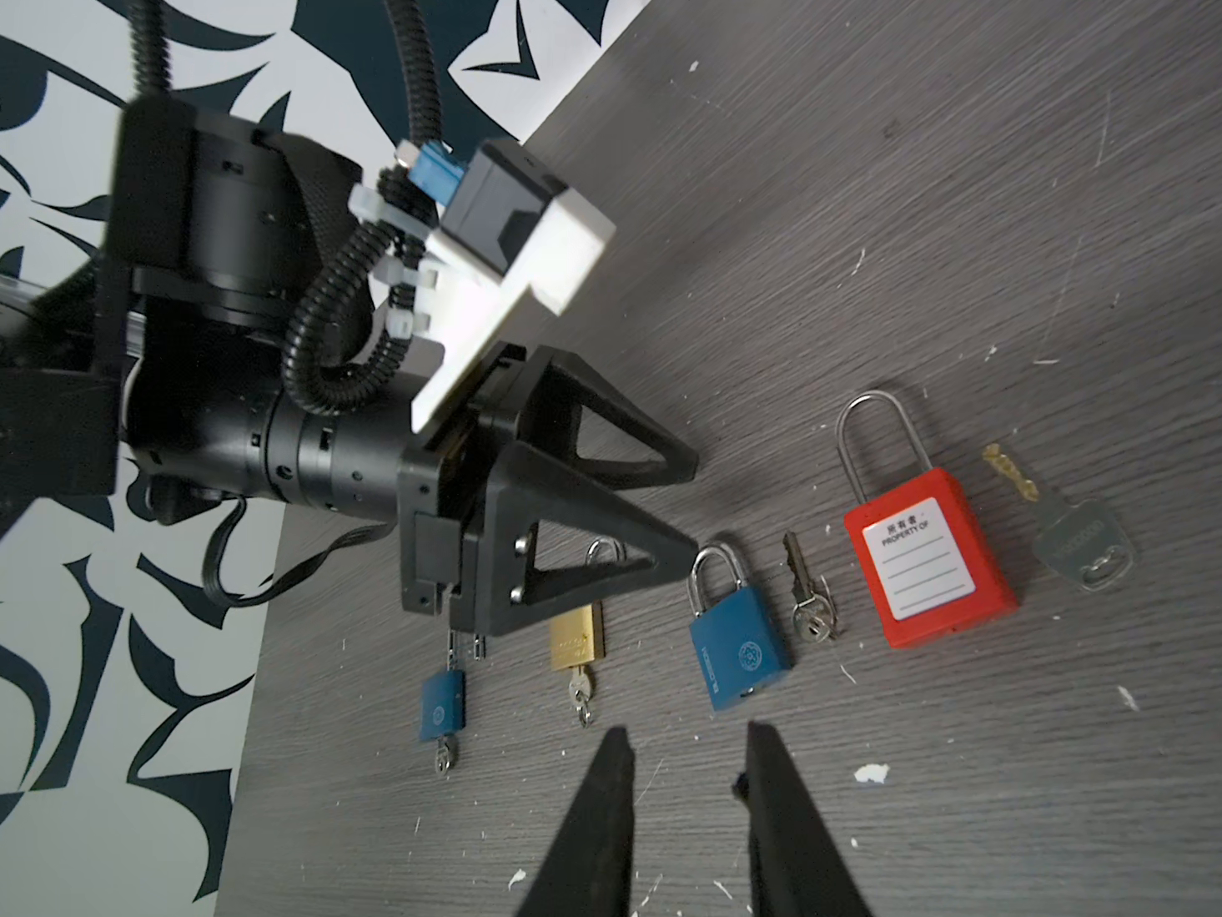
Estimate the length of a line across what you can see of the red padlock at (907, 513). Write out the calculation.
Actual span ≈ 4.0 cm
Edges: (850, 534), (963, 493)
Apparent span = √((963 - 850)² + (534 - 493)²) = 120 px
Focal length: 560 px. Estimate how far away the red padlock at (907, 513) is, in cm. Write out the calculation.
Depth = focal length × actual span / apparent span = 560 × 4.0 / 120 = 18.7 cm
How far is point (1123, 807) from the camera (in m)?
0.15
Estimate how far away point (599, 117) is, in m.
0.45
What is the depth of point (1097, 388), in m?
0.18
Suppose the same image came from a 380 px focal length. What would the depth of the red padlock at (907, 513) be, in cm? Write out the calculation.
Depth = focal length × actual span / apparent span = 380 × 4.0 / 120 = 12.7 cm
